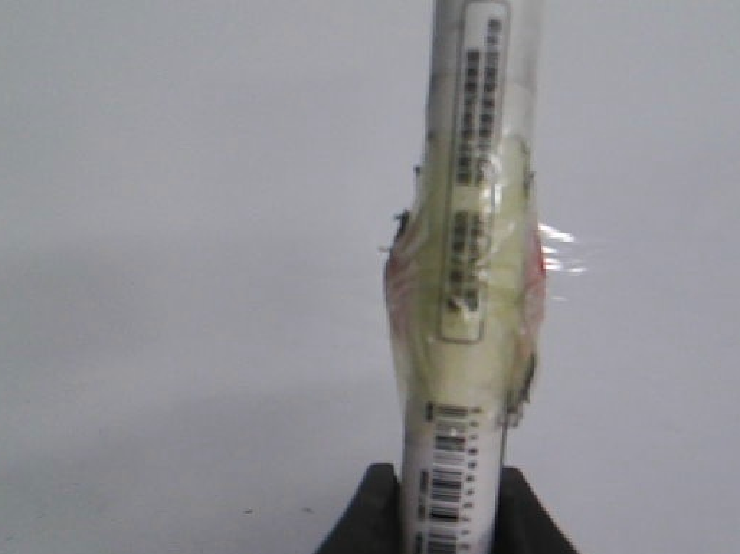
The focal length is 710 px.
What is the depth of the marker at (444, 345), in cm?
9.1
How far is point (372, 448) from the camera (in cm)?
23.6
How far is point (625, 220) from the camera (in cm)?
24.9
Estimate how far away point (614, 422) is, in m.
0.254
